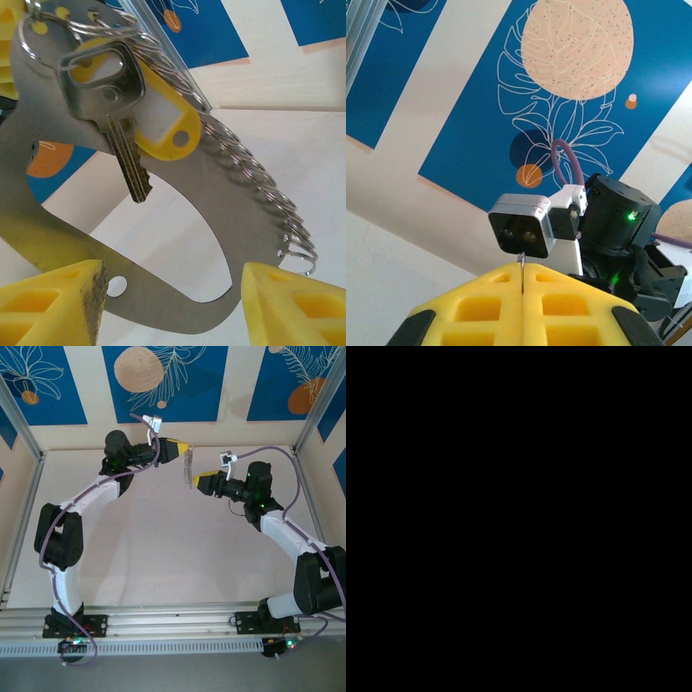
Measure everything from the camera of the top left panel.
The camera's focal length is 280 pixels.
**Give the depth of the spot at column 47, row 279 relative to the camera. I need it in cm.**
7.5 cm

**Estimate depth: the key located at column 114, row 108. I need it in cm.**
8.9 cm

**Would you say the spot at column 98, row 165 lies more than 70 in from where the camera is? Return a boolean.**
false

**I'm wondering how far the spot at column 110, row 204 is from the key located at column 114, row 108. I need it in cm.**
76.5 cm

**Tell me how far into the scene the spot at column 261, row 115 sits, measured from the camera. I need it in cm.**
66.1 cm

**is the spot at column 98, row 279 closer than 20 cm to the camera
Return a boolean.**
true

